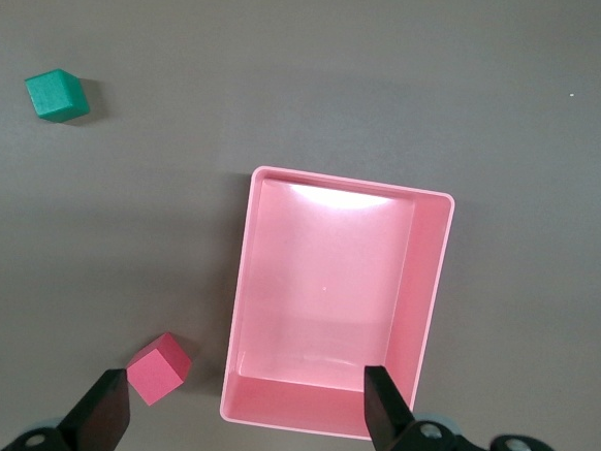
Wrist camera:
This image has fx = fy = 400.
How distant is the pink tray at x=425, y=290 from the gripper fingertips (cm)?
39.4
